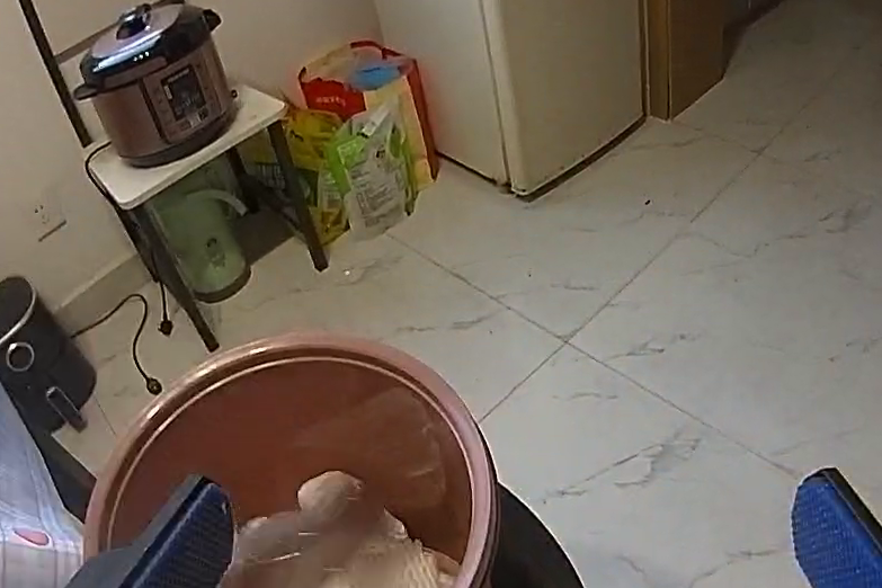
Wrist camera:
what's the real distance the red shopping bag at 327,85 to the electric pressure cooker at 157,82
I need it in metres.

0.593 m

